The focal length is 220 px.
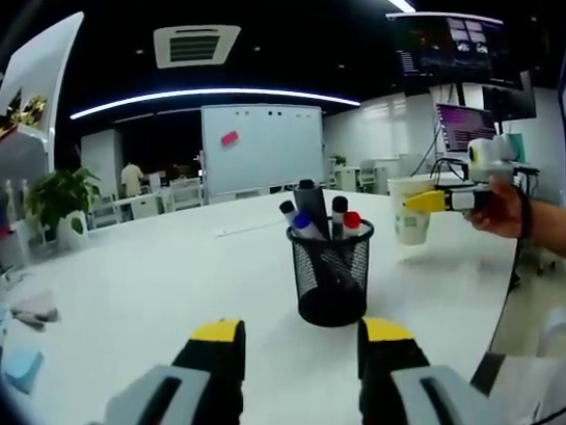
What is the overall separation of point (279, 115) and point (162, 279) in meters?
1.397

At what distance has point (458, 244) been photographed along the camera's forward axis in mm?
322

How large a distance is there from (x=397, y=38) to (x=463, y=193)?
34.54 inches

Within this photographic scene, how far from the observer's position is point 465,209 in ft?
0.693

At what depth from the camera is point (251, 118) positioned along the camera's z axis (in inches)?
54.68

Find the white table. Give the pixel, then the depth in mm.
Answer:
[147, 285], 317 mm

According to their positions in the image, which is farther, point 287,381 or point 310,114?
point 310,114

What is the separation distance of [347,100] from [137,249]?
588.7cm

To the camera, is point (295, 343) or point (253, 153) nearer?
point (295, 343)

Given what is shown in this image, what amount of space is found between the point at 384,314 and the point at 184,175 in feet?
19.688

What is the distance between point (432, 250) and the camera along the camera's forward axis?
325 millimetres

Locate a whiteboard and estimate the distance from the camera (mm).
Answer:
[262, 148], 1451 mm

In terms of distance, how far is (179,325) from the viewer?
0.218 metres

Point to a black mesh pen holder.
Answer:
(331,276)

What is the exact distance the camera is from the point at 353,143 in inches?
228.64

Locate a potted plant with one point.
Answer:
(62, 196)

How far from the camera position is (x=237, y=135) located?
1.366 metres

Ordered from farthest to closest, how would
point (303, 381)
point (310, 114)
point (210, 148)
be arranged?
1. point (310, 114)
2. point (210, 148)
3. point (303, 381)

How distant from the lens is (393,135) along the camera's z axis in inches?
186.48

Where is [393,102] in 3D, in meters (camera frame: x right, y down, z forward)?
(2.737, -2.826, 4.523)

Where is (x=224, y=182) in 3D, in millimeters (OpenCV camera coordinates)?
(-382, -196, 1387)
